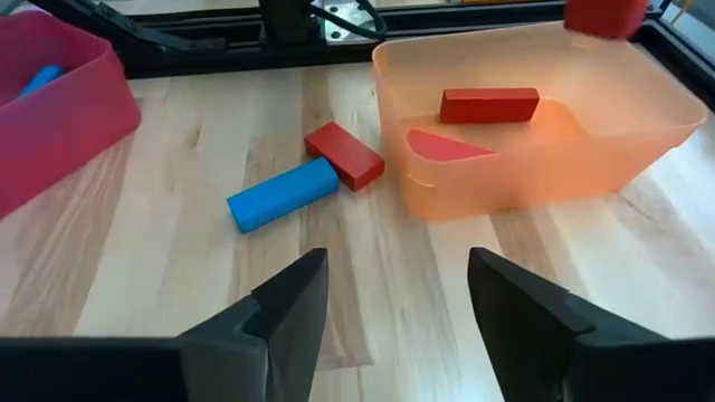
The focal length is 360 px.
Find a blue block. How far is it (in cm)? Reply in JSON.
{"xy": [266, 201], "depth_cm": 24.7}
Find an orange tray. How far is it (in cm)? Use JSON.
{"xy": [619, 112], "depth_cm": 27.6}
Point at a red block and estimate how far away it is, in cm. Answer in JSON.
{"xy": [359, 163], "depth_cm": 26.6}
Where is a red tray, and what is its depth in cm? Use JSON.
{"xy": [65, 122], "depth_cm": 26.1}
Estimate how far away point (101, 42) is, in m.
0.280
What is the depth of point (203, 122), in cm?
32.0
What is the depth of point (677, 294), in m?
0.216
